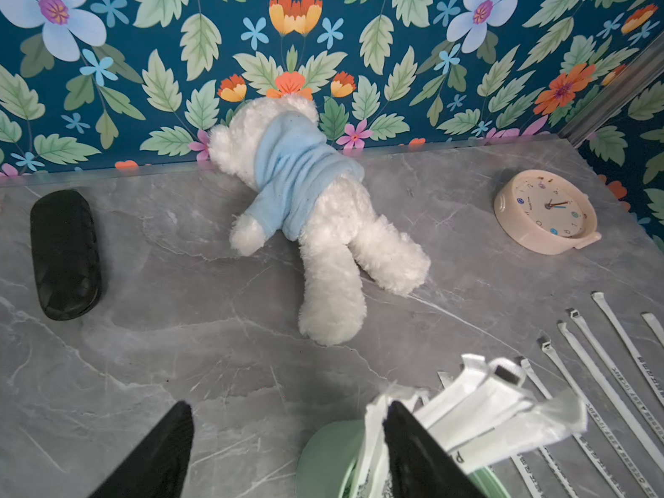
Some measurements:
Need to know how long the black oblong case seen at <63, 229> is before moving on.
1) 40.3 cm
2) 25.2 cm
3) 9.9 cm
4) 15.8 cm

4

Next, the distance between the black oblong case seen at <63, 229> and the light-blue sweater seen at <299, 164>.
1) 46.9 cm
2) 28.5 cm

2

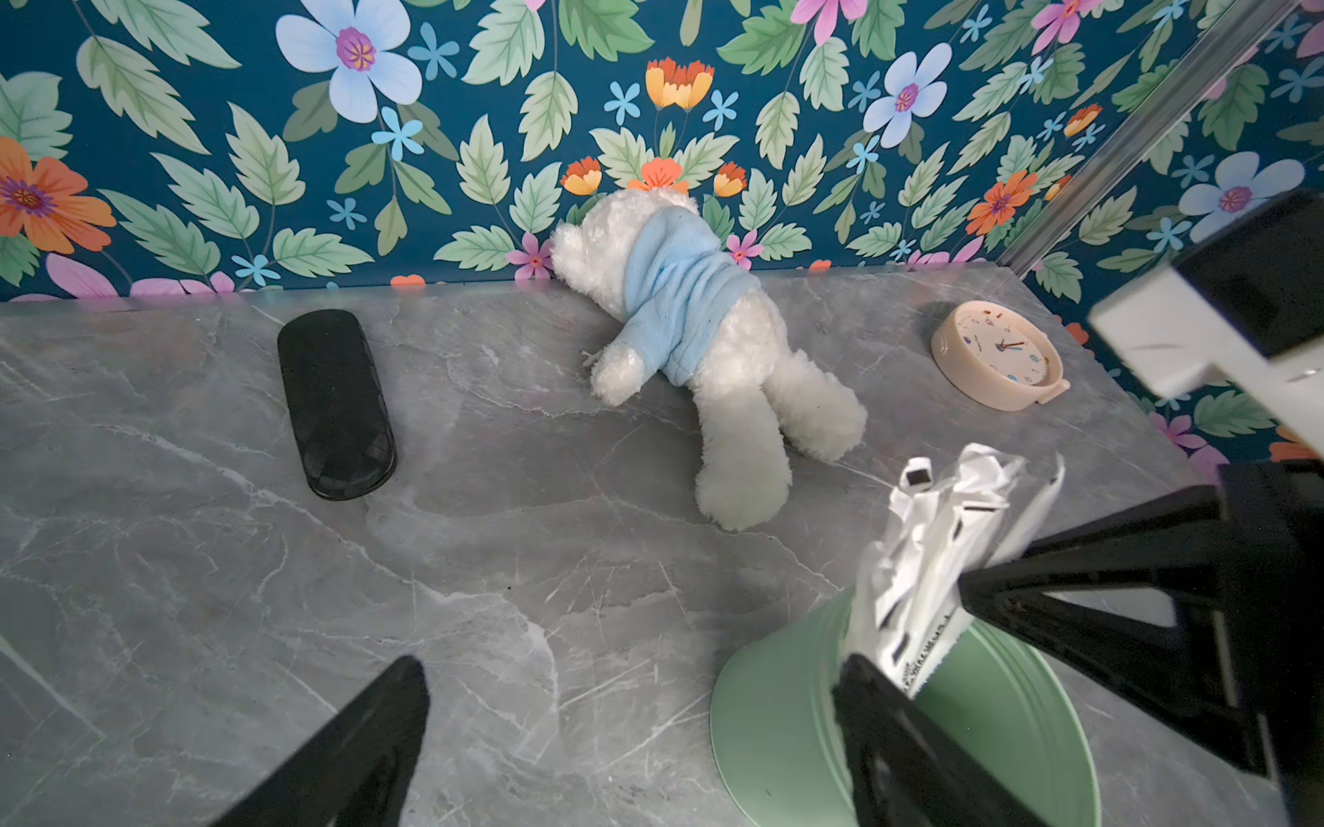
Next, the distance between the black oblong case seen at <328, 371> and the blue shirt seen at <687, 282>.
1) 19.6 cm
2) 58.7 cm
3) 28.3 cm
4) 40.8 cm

3

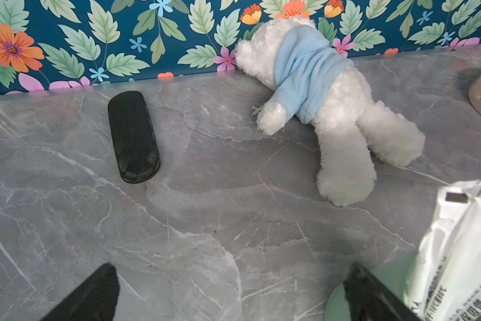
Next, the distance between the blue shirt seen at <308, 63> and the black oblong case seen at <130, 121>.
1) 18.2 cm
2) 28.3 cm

2

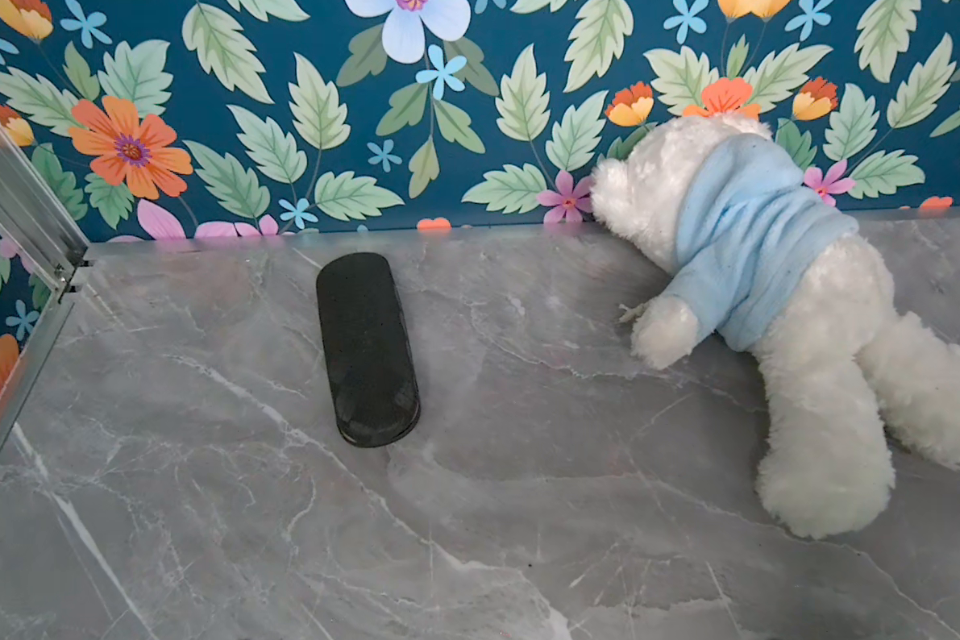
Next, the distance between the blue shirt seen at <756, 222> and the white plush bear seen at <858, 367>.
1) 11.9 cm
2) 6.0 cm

1

